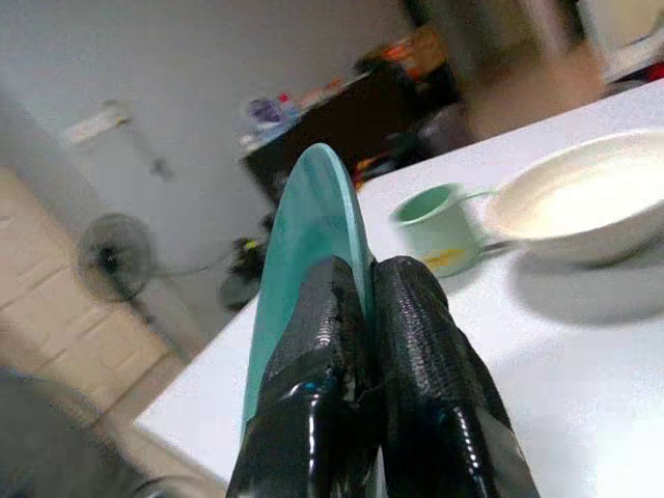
Along the viewing axis, the surface at <424, 197> lies beyond the surface at <583, 283> by 12.4 cm.
Between the surface at <521, 312> and the surface at <470, 246>, the more distant from the lens is the surface at <470, 246>.
Given the surface at <282, 220> and the surface at <604, 151>, the farther one from the lens is the surface at <604, 151>.
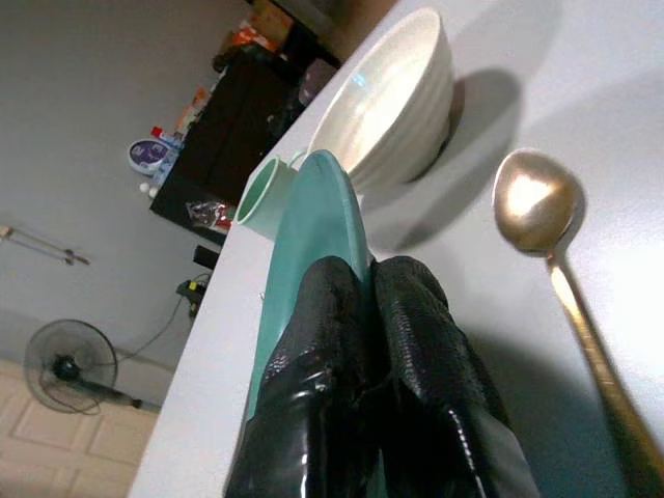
Along the viewing axis, the gold spoon at <549, 239> lies beyond the surface at <613, 405> by 4.6 cm.
Between the surface at <643, 172> and the surface at <378, 157>, the more distant from the lens is the surface at <378, 157>.
Given the surface at <645, 136> and the surface at <254, 422>, the farther one from the lens is the surface at <645, 136>.
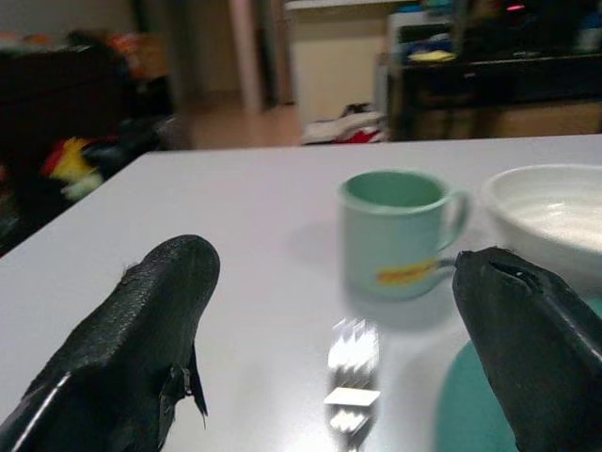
Between the mug at <399, 231> and the surface at <178, 394>, the more distant from the lens is the mug at <399, 231>.
Given the surface at <410, 189> and the surface at <240, 379>, the farther one from the lens is the surface at <410, 189>.
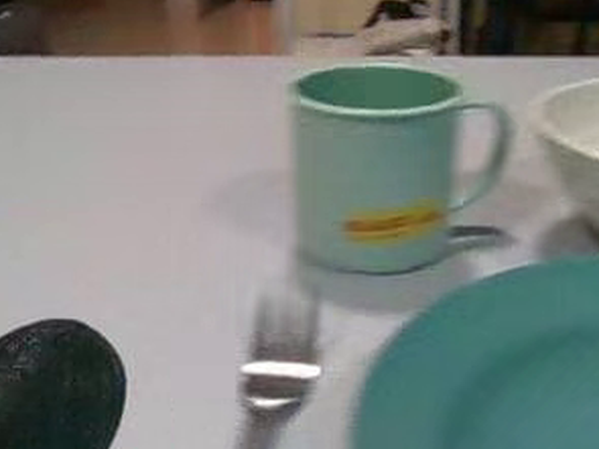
Between the surface at <171, 370> and the surface at <177, 297>, the more distant from the lens is the surface at <177, 297>.
Given the surface at <181, 372> and the surface at <120, 307>, the farther one from the lens is the surface at <120, 307>.
